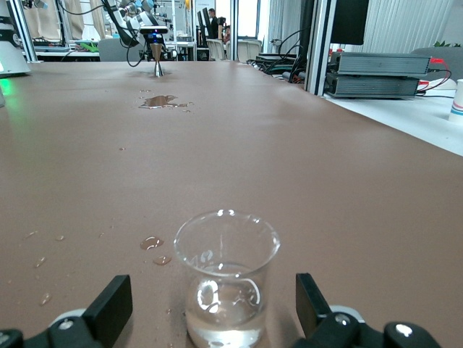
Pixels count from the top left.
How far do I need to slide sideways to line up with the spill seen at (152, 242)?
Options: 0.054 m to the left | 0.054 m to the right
0.054 m to the left

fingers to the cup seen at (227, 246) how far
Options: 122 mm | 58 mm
58 mm

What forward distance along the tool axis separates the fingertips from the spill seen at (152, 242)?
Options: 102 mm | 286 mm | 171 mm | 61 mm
61 mm

